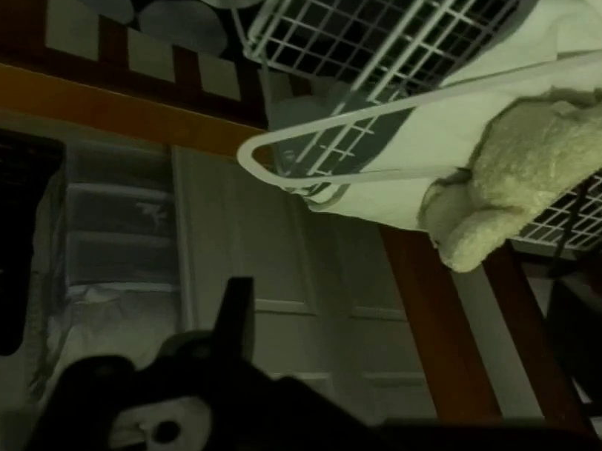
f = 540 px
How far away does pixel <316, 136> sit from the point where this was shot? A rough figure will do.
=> Estimated at 17 in.
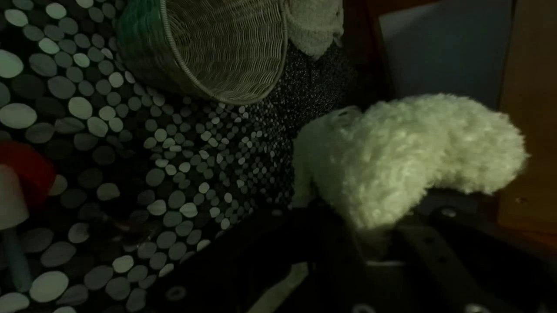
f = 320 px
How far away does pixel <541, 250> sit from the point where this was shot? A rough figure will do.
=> Estimated at 4 in.
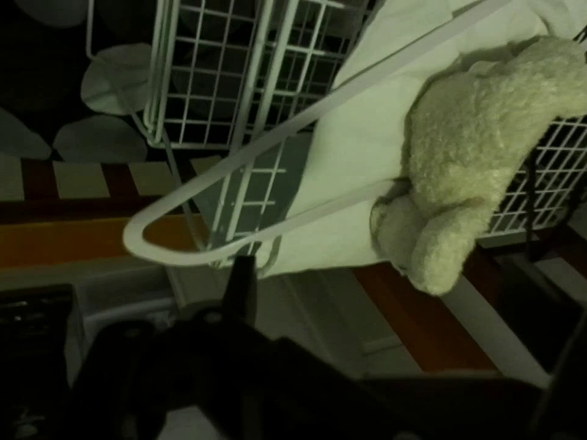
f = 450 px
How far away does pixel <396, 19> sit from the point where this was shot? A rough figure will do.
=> Estimated at 10 in.
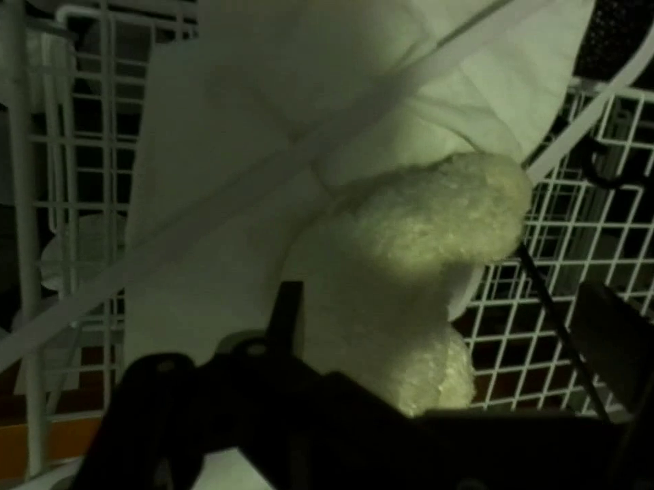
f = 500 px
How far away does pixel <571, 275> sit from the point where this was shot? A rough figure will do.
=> Estimated at 14 in.
